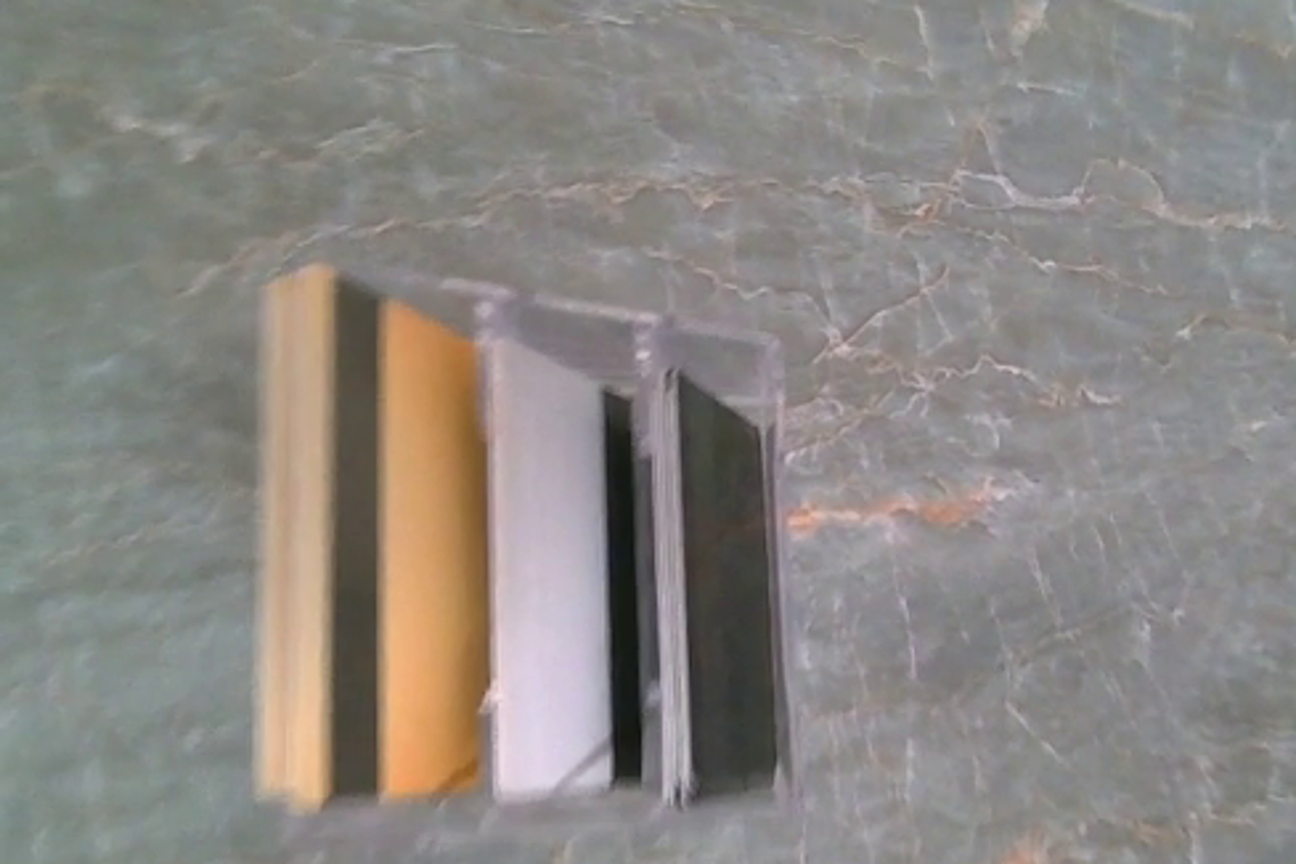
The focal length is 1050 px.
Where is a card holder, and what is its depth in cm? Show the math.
Location: (523, 610)
Edge pixels: (523, 295), (523, 807)
Apparent span = 807 - 295 = 512 px
Real span: about 9.6 cm
Depth = focal length * real span / apparent span = 1050 * 9.6 / 512 = 19.7 cm
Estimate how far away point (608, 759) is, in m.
0.209
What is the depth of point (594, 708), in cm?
20.5
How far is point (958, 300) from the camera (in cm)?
30.1
